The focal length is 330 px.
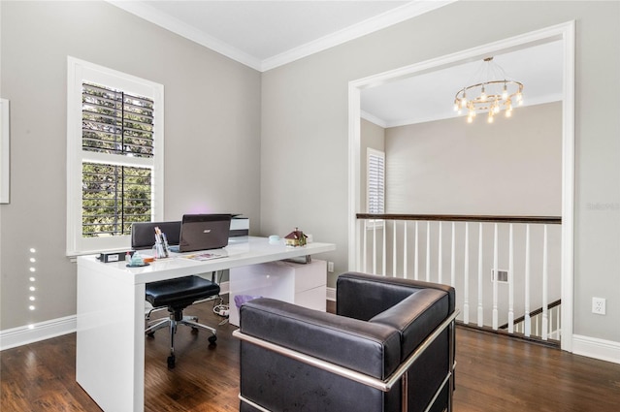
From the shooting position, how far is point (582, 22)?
239 centimetres

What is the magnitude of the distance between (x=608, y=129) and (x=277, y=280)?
272 cm

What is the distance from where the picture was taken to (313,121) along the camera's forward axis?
3964 mm

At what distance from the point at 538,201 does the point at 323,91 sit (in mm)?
3558

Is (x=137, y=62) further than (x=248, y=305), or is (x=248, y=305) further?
(x=137, y=62)

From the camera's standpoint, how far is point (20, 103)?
2.50 m

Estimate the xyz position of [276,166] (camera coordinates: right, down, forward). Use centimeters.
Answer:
(-46, -53, 436)

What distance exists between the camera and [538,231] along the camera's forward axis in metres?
4.57

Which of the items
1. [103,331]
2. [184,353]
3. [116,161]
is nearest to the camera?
[103,331]

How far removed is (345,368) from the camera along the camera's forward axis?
1044mm

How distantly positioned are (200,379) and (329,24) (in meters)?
3.51

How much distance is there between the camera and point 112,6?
9.83 feet

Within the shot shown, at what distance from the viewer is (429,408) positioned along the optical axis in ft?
4.42

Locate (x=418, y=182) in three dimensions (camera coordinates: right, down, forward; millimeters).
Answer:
(2008, -432, 6010)

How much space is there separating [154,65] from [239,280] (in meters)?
2.35

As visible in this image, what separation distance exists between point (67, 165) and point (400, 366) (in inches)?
118

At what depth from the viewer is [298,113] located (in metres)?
4.11

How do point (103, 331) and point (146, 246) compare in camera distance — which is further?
point (146, 246)

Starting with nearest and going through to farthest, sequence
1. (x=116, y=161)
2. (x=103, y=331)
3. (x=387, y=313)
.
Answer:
1. (x=387, y=313)
2. (x=103, y=331)
3. (x=116, y=161)

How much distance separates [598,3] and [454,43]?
3.19ft

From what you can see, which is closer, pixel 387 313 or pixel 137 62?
pixel 387 313

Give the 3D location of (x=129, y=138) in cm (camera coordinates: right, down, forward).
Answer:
(-174, -65, 313)

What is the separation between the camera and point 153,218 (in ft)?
10.9
